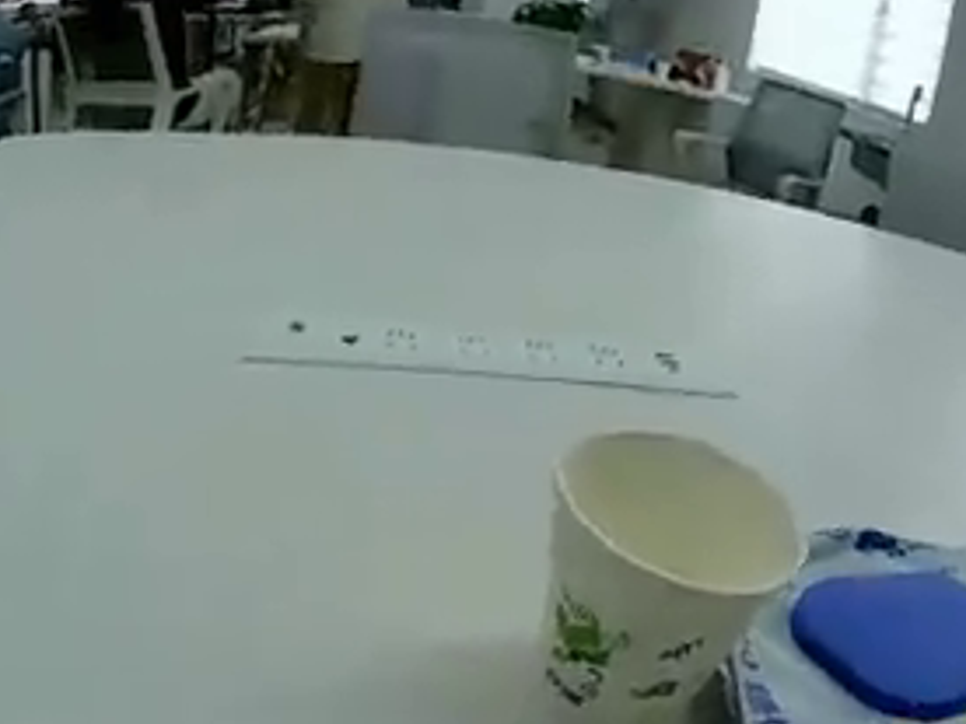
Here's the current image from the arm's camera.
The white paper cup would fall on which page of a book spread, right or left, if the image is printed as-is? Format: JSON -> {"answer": "right"}
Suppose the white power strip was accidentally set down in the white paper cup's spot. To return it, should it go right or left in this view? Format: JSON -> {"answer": "left"}
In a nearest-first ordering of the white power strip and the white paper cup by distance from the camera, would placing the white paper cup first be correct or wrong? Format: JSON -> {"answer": "correct"}
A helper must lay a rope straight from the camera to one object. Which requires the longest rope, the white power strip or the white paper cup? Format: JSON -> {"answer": "the white power strip"}
